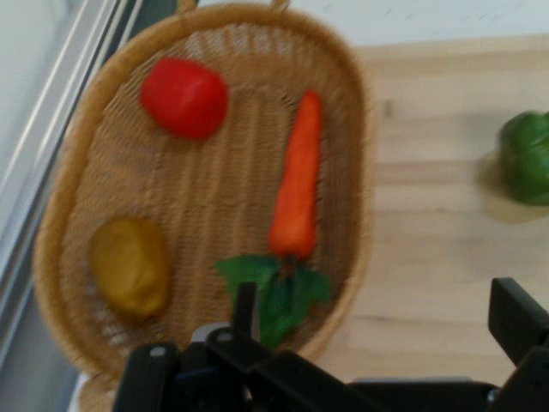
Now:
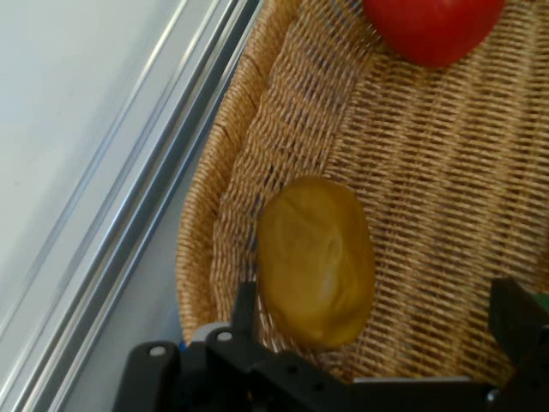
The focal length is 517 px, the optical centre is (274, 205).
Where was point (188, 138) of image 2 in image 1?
hidden
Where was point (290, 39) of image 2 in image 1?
[100, 133]
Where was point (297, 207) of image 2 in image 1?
[111, 232]
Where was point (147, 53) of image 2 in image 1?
[9, 155]
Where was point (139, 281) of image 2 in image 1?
[22, 325]
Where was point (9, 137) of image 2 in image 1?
out of view
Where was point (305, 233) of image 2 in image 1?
[118, 246]
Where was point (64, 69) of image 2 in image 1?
out of view
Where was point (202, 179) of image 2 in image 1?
[47, 226]
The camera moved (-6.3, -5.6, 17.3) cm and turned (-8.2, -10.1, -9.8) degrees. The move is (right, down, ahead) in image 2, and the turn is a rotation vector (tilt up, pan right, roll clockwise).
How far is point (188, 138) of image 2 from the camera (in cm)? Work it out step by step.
Match in image 1: hidden, so can't triangulate
Depth ≈ 44.0 cm
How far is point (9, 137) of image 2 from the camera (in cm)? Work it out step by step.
Match in image 1: out of view, so can't triangulate
Depth ≈ 42.2 cm
